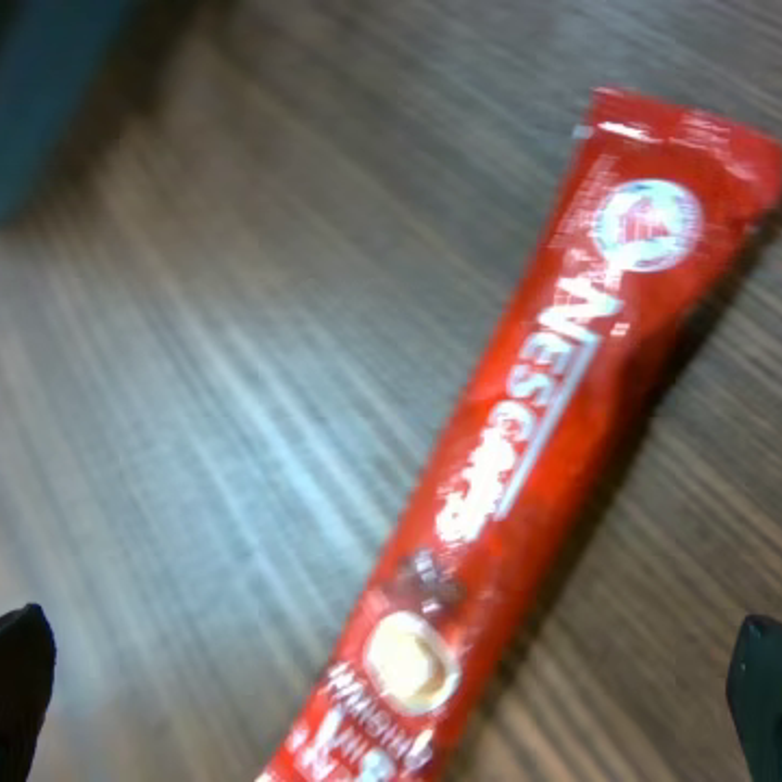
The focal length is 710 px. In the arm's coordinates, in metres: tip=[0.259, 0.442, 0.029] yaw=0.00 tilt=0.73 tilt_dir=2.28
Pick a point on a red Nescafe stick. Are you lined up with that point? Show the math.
Red Nescafe stick: pixel (674, 181)
Where the gripper would land, going straight down: (474, 609)
Gap right in the picture ≈ 0.034 m
Gap up in the picture ≈ 0.068 m
Picture right, in the arm's axes = (cos(yaw), sin(yaw)) = (cos(0.00), sin(0.00)) = (1.000, 0.000)
Picture up, in the arm's axes = (-sin(yaw), cos(yaw)) = (0.000, 1.000)
Move = gap right × picture right + gap up × picture up = 0.034 × (1.000, 0.000) + 0.068 × (0.000, 1.000) = (0.034, 0.068) m
Goal = tip + move = (0.259, 0.442) + (0.034, 0.068) = (0.293, 0.510) m
Length of the move = √(0.034² + 0.068²) = 0.076 m
Lined up (within 0.02 m)? 0.076 ≥ 0.02, so no
